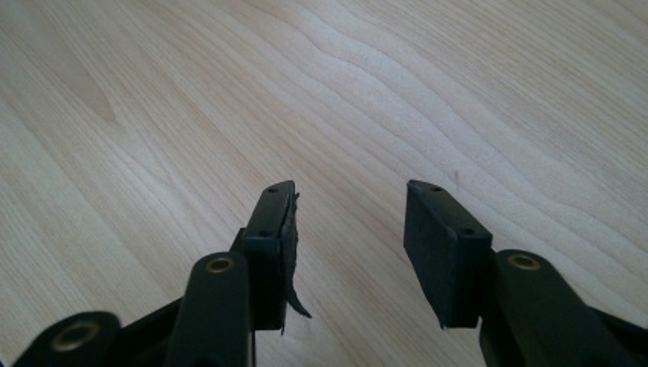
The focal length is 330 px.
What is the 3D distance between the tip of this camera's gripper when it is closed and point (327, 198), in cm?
5.1

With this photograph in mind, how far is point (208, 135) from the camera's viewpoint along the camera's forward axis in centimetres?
17.6

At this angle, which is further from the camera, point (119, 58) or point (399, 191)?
point (119, 58)

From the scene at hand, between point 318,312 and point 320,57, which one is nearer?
point 318,312

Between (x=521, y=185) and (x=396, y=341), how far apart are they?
0.093 m

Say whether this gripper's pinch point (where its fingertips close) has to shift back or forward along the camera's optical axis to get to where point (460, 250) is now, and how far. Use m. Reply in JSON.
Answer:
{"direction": "back", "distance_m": 0.042}

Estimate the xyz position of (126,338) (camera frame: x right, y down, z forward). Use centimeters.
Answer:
(-3.5, 2.7, 5.8)

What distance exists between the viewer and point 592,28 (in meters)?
0.166

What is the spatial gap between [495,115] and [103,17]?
230 mm

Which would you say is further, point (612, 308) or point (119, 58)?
point (119, 58)

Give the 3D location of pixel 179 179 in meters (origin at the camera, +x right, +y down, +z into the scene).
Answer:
(-0.075, -0.002, 0.173)

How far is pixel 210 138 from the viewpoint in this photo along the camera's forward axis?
176mm

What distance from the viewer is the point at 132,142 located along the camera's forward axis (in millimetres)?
180

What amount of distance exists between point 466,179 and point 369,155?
4.8cm

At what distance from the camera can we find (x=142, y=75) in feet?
0.614

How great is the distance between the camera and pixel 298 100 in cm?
17.5

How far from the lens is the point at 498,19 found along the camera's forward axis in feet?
0.564

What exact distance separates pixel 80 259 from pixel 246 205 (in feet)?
0.303

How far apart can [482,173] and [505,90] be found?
44 millimetres

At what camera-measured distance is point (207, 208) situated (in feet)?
0.553

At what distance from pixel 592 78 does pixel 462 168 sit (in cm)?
7.9

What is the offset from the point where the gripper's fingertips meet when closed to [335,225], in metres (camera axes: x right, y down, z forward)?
(-0.003, 0.012, 0.048)

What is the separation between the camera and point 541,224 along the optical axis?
0.151 m

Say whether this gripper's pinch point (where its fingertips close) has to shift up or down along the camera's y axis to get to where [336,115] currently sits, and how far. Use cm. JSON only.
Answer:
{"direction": "up", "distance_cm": 4.4}

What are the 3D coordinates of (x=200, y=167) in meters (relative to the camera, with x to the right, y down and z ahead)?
(-0.064, -0.009, 0.173)
